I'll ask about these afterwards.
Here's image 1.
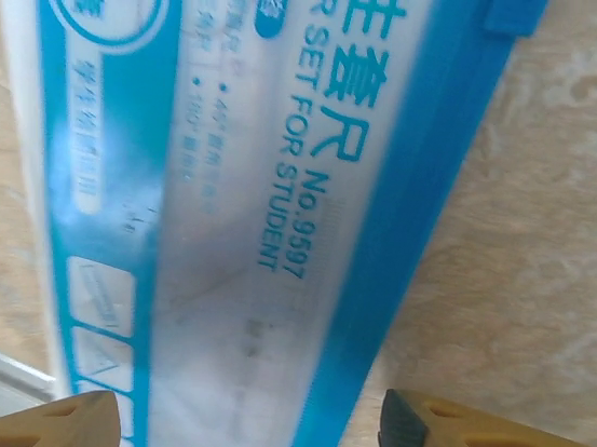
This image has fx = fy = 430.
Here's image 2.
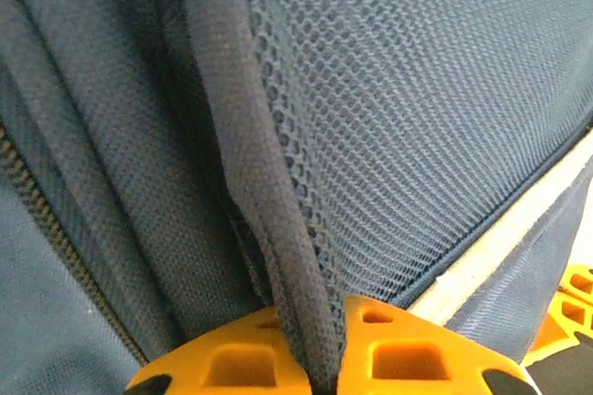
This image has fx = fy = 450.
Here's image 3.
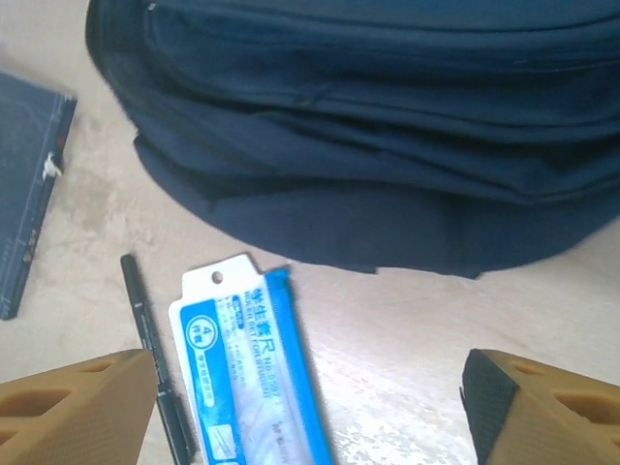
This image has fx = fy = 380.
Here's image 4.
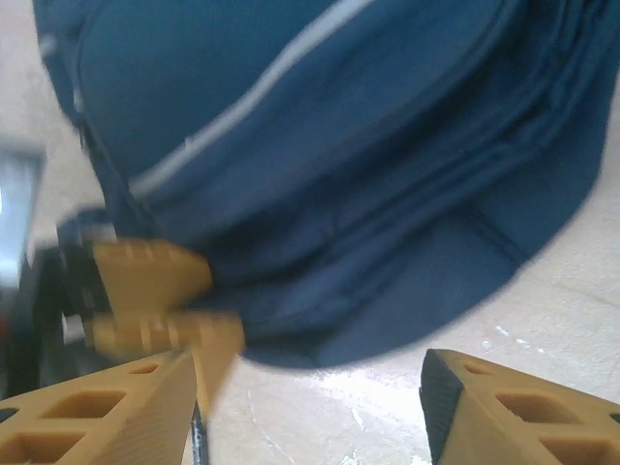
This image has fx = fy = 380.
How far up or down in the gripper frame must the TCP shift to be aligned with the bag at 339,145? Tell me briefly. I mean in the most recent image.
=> 2.8 cm up.
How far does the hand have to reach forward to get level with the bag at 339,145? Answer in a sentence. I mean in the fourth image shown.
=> I'd say 10.5 cm.
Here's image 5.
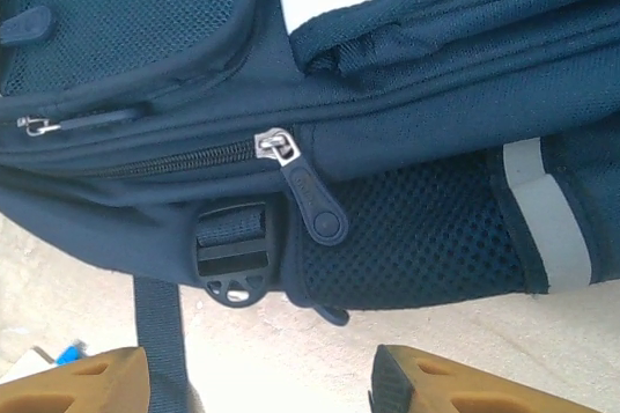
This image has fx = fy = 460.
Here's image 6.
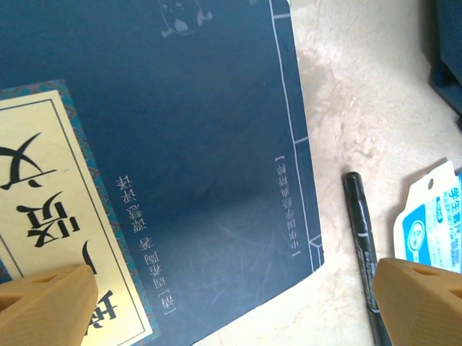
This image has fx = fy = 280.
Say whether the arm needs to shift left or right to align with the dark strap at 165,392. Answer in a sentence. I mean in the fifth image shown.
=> I'm going with left.
